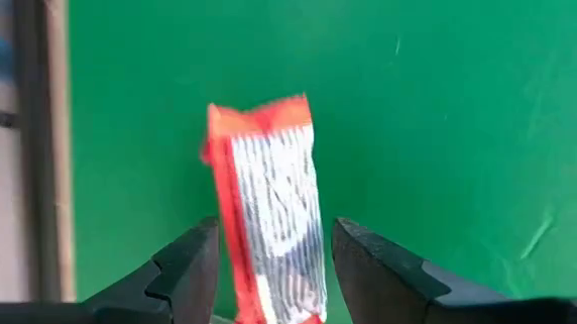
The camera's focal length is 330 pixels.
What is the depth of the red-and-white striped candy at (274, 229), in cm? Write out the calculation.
Actual size ≈ 3.1 cm
Opposite edges: (226, 235), (320, 224)
Apparent size = sqrt((320 - 226)^2 + (235 - 224)^2) = 95 px
Distance = focal length * actual size / apparent size = 330 * 3.1 / 95 = 10.8 cm
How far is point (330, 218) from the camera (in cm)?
11.6
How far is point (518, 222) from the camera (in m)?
0.105
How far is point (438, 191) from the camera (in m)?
0.108
